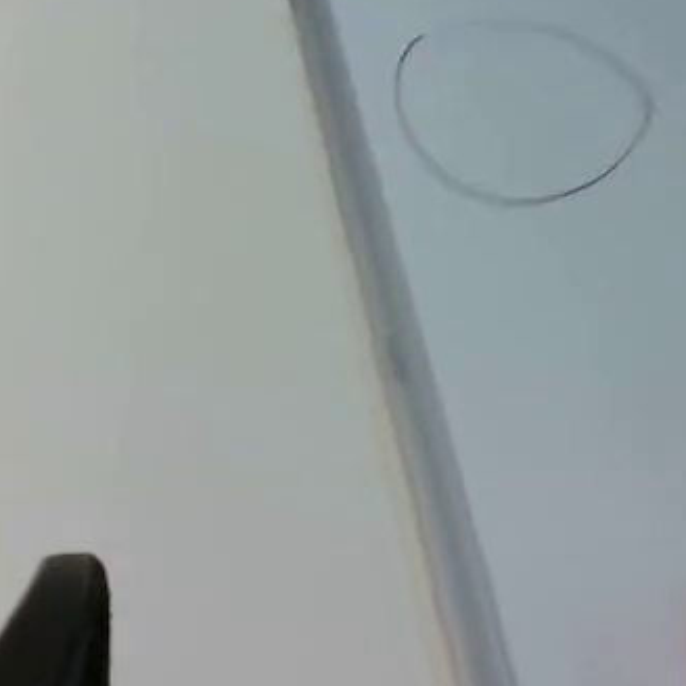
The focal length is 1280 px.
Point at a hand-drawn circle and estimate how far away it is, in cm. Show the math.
Pixel: (519, 111)
Opposite edges: (396, 112), (653, 112)
Size in the image = 653 - 396 = 257 px
Real size ≈ 12.8 cm
Depth = focal length × real size / size in the image = 1280 × 12.8 / 257 = 63.8 cm
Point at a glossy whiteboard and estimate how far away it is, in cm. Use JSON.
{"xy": [578, 132], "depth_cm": 62.0}
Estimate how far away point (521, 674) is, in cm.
43.2
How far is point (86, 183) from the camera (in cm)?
57.9
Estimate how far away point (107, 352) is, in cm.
51.4
